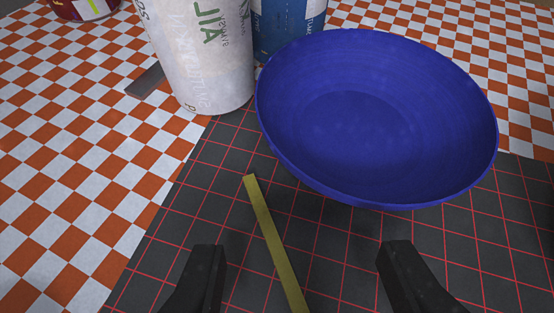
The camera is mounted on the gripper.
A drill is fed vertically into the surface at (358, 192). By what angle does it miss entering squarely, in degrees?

34°

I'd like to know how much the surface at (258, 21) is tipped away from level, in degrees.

90°

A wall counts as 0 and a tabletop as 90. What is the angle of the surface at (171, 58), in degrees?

0°

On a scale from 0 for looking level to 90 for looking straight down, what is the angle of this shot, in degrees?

58°

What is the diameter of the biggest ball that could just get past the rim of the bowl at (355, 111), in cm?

15.9 cm

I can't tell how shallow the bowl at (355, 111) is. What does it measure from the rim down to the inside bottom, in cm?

3.9 cm

